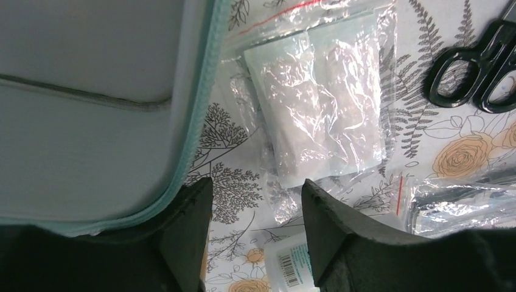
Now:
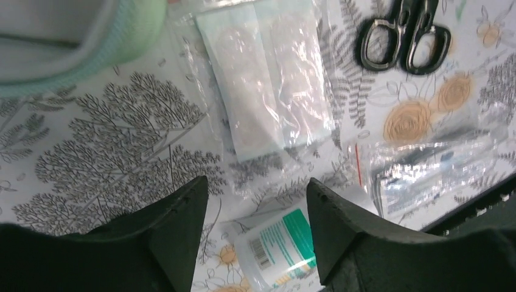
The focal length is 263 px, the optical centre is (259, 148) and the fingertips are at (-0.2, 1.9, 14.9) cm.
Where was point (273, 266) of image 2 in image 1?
[300, 285]
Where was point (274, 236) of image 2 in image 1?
[305, 257]
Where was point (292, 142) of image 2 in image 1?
[339, 171]
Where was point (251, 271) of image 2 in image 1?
[277, 280]
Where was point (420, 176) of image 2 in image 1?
[464, 213]
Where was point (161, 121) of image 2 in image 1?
[204, 139]
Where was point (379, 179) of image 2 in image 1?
[419, 209]
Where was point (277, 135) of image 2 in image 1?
[323, 164]
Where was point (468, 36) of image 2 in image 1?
out of view
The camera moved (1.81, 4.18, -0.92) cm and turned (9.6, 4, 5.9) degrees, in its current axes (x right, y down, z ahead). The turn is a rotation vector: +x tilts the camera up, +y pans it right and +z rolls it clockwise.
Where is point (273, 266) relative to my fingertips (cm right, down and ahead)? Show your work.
Match in image 1: (300, 285)
Lens distortion: small
Without the rotation = (300, 285) rotated by (-9.6, -4, -5.9) degrees = (302, 340)
Shift in y = 340 − 266 = 74 px
Pixels from centre = 340 − 148 = 192 px
Depth = (focal length × move down − pixels from centre × move ahead) / shift = (263 × 4.18 − 192 × (-0.92)) / 74 = (1099.34 − (-176.64)) / 74 = 1275.98 / 74 = 17.2 cm
Right of the camera = (x − centre x) × depth / focal length = (273 − 259) × 17.2 / 263 = 0.9 cm
Down from the camera = (y − centre y) × depth / focal length = (266 − 148) × 17.2 / 263 = 7.7 cm
From the fingertips = (right, down, depth) − fingertips = (0.9, 7.7, 17.2) − (-0.2, 1.9, 14.9) = (1.1, 5.8, 2.3) cm
If I closed now, would that point be between the fingertips? no
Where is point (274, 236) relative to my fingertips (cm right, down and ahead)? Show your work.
Match in image 1: (305, 257)
Lens distortion: small
Without the rotation = (305, 257) rotated by (-9.6, -4, -5.9) degrees = (304, 306)
Shift in y = 306 − 236 = 70 px
Pixels from centre = 306 − 148 = 158 px
Depth = (focal length × move down − pixels from centre × move ahead) / shift = (263 × 4.18 − 158 × (-0.92)) / 70 = (1099.34 − (-145.36)) / 70 = 1244.7 / 70 = 17.8 cm
Right of the camera = (x − centre x) × depth / focal length = (274 − 259) × 17.8 / 263 = 1.0 cm
Down from the camera = (y − centre y) × depth / focal length = (236 − 148) × 17.8 / 263 = 6.0 cm
From the fingertips = (right, down, depth) − fingertips = (1.0, 6.0, 17.8) − (-0.2, 1.9, 14.9) = (1.2, 4.1, 2.9) cm
If I closed now, would that point be between the fingertips? no
